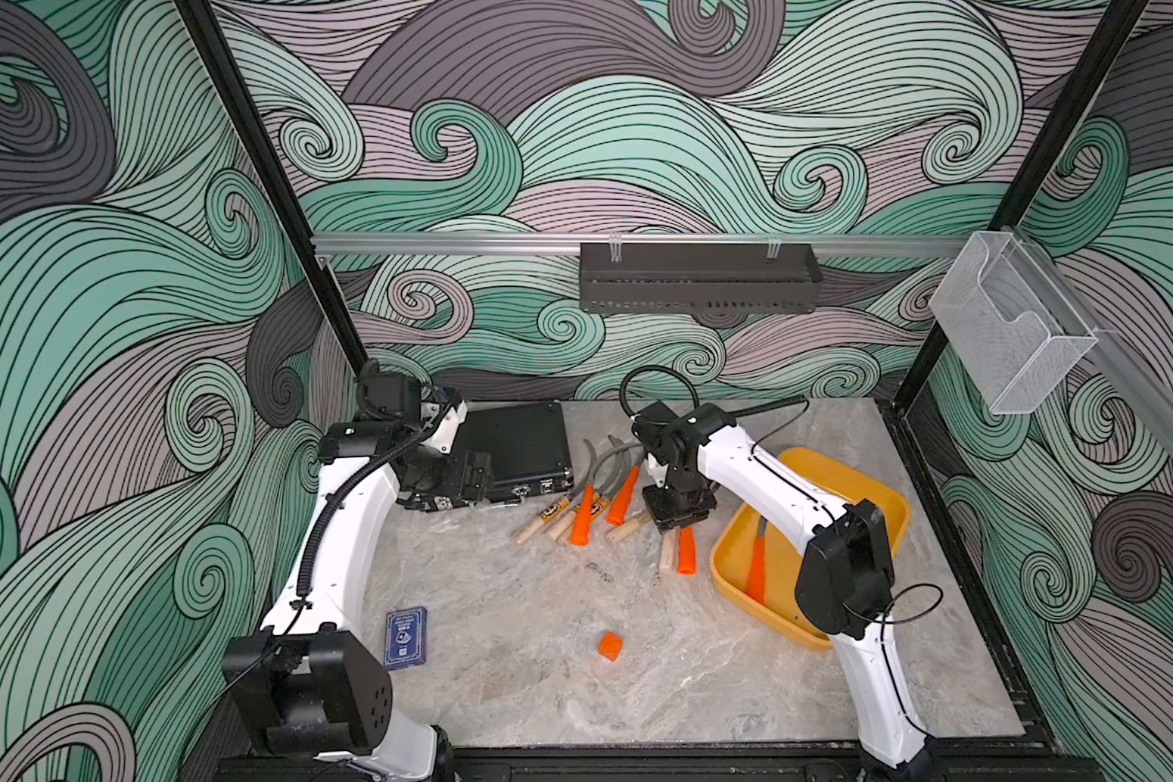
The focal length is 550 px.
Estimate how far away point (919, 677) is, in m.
0.85
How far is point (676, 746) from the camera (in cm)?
81.6
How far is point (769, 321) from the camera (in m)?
1.12
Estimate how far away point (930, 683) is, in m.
0.85
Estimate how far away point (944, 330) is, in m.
0.97
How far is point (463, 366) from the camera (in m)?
1.19
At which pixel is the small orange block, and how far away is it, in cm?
(608, 646), 86.0 cm
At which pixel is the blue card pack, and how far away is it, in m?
(405, 628), 0.882 m
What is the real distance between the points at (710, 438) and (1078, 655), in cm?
66.5
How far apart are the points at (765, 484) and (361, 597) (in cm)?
42.3
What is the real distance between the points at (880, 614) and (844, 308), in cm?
69.9
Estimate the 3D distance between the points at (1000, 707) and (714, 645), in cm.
43.0
